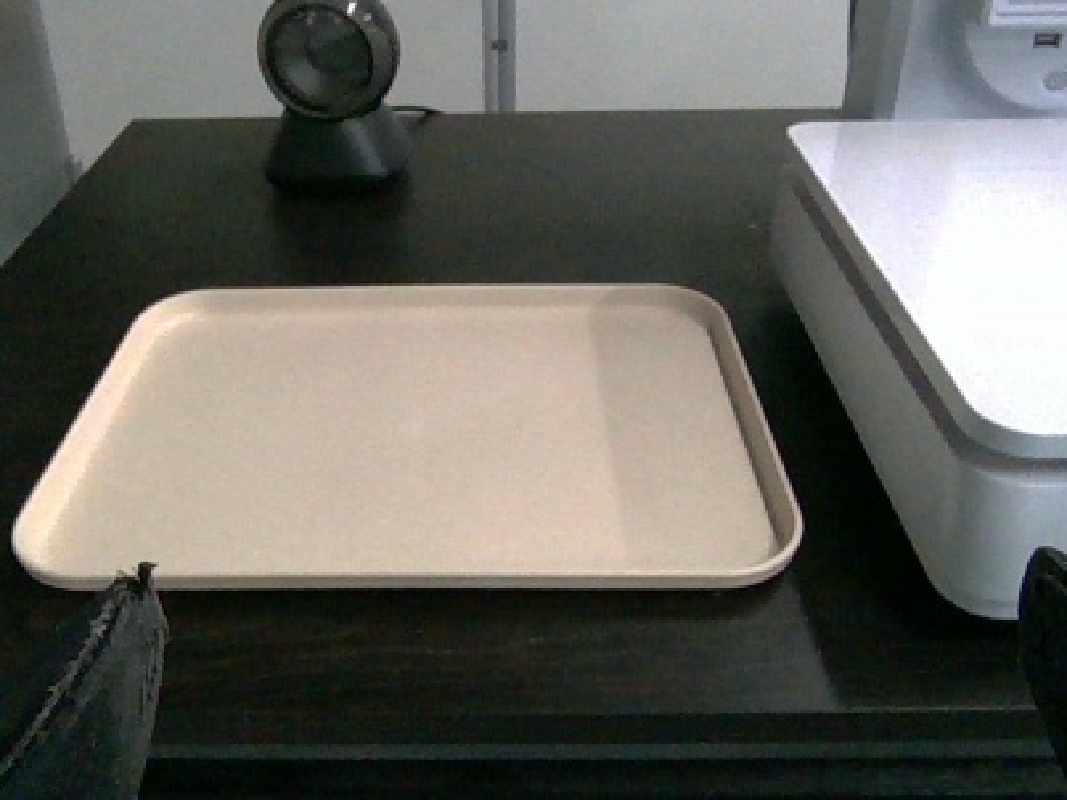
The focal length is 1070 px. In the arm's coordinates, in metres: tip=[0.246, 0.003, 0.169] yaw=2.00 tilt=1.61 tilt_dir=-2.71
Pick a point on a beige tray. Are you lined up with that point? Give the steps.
Beige tray: at (274, 435)
Spot straight below the gripper: below the picture
Error right in the picture ≈ -0.109 m
Error up in the picture ≈ 0.334 m
Picture right, in the arm's axes = (cos(yaw), sin(yaw)) = (cos(2.00), sin(2.00)) = (-0.416, 0.909)
Picture up, in the arm's axes = (-sin(yaw), cos(yaw)) = (-0.909, -0.416)
Move = error right × picture right + error up × picture up = -0.109 × (-0.416, 0.909) + 0.334 × (-0.909, -0.416) = (-0.258, -0.238) m
New position = tip + move = (0.246, 0.003) + (-0.258, -0.238) = (-0.012, -0.235) m
Distance to move = √((-0.258)² + (-0.238)²) = 0.351 m
Lined up (within 0.02 m)? 0.351 ≥ 0.02, so no
